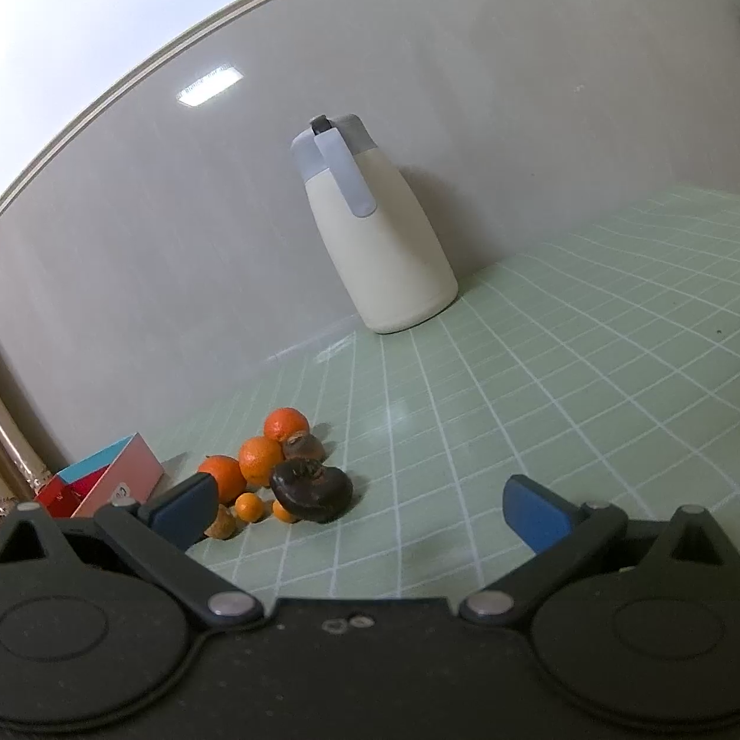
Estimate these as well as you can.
Input: Can you estimate how wide the cream thermos jug seen at (378, 235) actually is? Roughly is fine.
Output: 0.12 metres.
